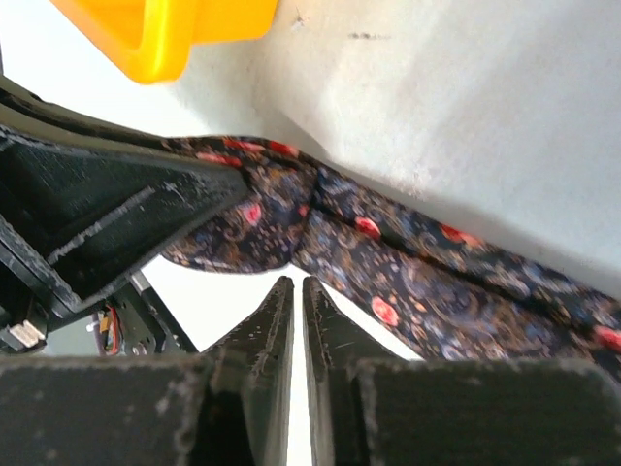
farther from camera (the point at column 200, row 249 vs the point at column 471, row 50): the point at column 200, row 249
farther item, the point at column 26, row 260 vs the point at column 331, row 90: the point at column 331, row 90
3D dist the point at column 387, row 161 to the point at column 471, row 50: 5 centimeters
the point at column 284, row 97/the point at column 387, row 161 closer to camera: the point at column 387, row 161
